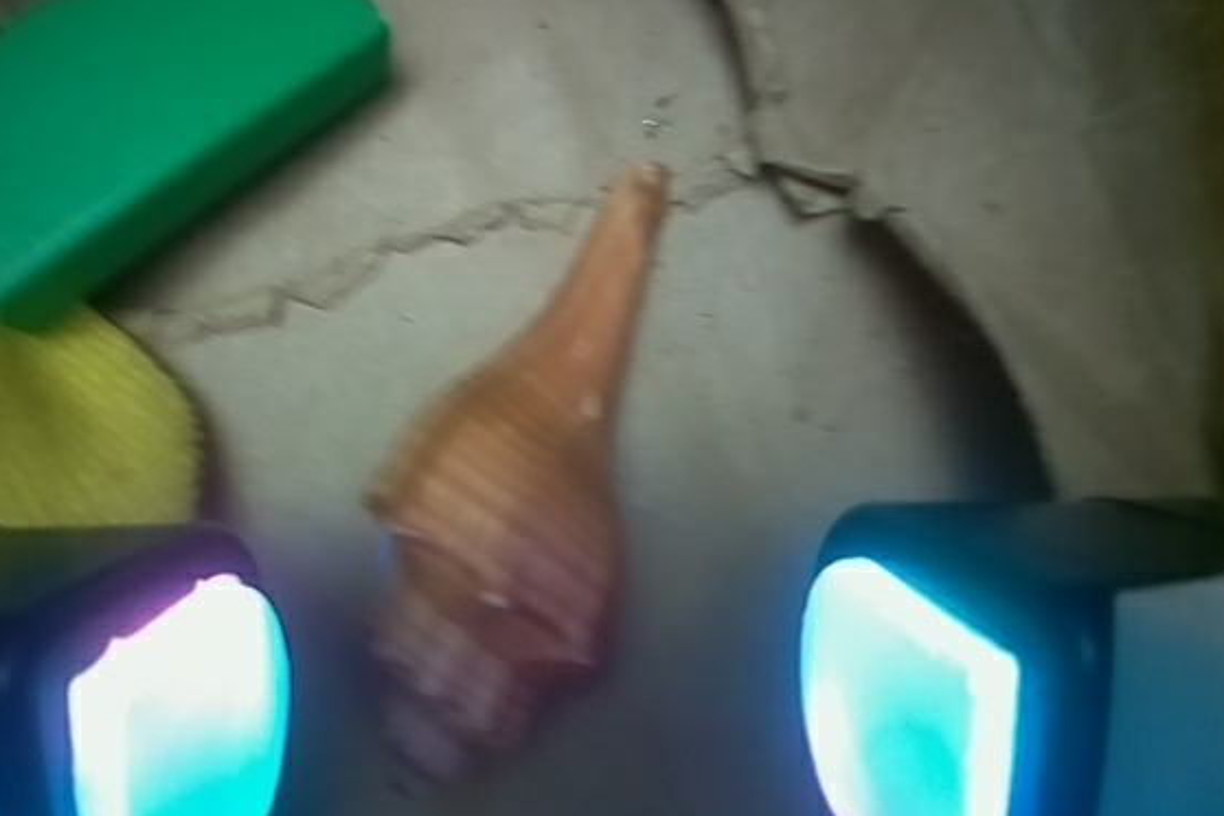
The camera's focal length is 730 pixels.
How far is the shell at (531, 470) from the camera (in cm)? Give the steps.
True size: about 2.6 cm
Edges: (392, 453), (610, 481)
Size in the image = sqrt((610 - 392)^2 + (481 - 453)^2) = 220 px
Depth = focal length * true size / size in the image = 730 * 2.6 / 220 = 8.6 cm
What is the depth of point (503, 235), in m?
0.106
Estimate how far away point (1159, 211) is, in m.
0.107
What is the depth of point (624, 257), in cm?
10.4
